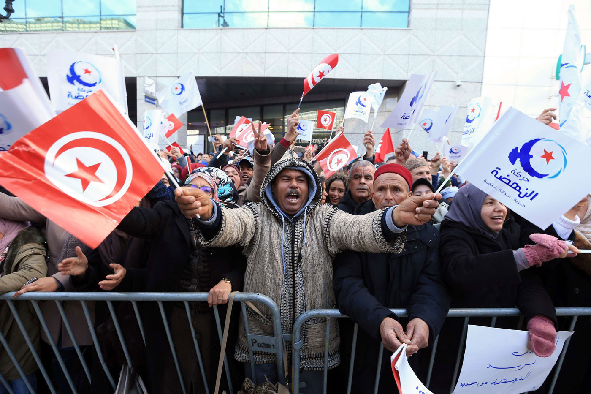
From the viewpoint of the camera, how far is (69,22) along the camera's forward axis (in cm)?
1496

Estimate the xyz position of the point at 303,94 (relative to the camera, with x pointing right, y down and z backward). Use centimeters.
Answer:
(12, -145, -425)

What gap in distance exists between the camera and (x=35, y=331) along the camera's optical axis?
2328mm

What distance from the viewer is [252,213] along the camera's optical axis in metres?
2.12

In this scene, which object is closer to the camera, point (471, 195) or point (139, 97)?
point (471, 195)

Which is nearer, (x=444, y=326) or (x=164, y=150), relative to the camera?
(x=444, y=326)

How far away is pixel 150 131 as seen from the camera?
19.1 feet

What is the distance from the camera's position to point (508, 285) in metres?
1.99

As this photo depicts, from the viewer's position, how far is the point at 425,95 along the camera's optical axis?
4453 millimetres

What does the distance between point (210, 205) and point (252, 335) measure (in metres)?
0.96

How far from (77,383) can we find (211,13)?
51.9 ft

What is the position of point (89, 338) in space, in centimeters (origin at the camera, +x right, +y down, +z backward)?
(-165, 113, -239)

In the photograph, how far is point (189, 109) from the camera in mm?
6555

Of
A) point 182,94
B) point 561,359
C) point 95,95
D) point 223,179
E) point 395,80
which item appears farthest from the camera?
point 395,80

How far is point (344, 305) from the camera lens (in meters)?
1.79

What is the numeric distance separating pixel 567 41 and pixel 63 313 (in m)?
4.47

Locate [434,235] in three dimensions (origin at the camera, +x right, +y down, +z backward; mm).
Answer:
(950, 262, -2049)

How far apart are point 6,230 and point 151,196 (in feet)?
3.48

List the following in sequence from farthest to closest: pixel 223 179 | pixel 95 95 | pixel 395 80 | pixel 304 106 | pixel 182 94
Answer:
pixel 304 106 → pixel 395 80 → pixel 182 94 → pixel 223 179 → pixel 95 95

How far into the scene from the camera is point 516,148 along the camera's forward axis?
1579mm

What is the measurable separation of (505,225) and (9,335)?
3.81 meters

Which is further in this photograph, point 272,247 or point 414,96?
point 414,96

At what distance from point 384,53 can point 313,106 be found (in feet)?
15.4
